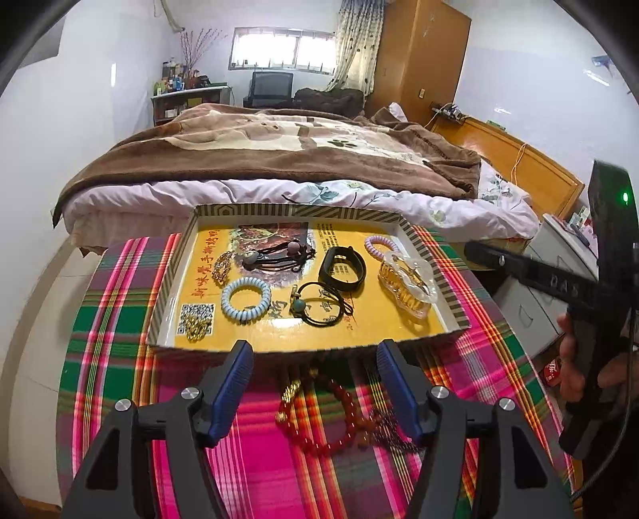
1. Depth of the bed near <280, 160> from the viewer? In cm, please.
Looks like 69.2 centimeters.
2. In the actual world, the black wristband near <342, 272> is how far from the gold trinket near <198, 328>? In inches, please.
Around 7.2 inches.
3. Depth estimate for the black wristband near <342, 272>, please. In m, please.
It's 0.306 meters away.
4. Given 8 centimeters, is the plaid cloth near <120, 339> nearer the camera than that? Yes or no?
no
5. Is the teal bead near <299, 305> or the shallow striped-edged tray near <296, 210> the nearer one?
Going with the teal bead.
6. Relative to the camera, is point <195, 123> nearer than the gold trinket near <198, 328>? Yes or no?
no
